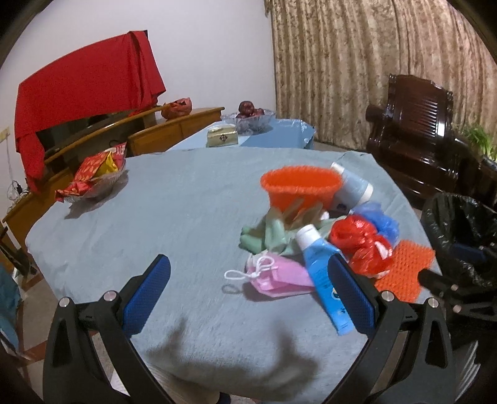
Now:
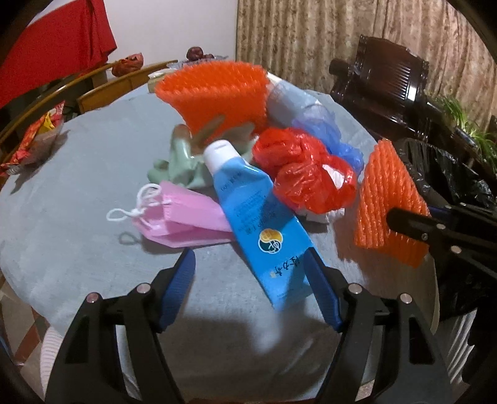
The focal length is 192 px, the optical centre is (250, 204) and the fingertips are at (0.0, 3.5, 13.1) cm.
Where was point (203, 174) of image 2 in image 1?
[293, 246]
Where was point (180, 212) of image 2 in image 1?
[282, 275]
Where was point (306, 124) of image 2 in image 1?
[363, 210]
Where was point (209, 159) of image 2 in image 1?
[301, 239]
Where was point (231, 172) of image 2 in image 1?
[316, 248]
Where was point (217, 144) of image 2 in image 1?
[306, 229]
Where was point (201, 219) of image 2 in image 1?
[295, 279]
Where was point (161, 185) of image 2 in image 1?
[273, 258]
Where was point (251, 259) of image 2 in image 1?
[326, 304]
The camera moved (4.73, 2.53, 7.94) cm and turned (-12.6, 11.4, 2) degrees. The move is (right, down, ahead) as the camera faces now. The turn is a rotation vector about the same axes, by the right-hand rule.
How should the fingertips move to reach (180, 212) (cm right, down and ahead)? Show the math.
In image 1: (282, 275)
Lens distortion: too large to triangulate
Depth ≈ 13.2 cm
Right of the camera ≈ -5.1 cm
Down from the camera ≈ 0.6 cm
Offset = (right, down, depth) − fingertips = (-5.1, 0.6, 13.2) − (0.0, 3.5, 13.1) = (-5.1, -2.9, 0.1) cm
Between the fingers? no
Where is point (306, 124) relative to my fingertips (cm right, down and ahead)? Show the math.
In image 1: (363, 210)
Lens distortion: too large to triangulate
Depth ≈ 15.3 cm
Right of the camera ≈ 4.9 cm
Down from the camera ≈ -7.0 cm
Offset = (right, down, depth) − fingertips = (4.9, -7.0, 15.3) − (0.0, 3.5, 13.1) = (4.9, -10.5, 2.2) cm
Between the fingers? no
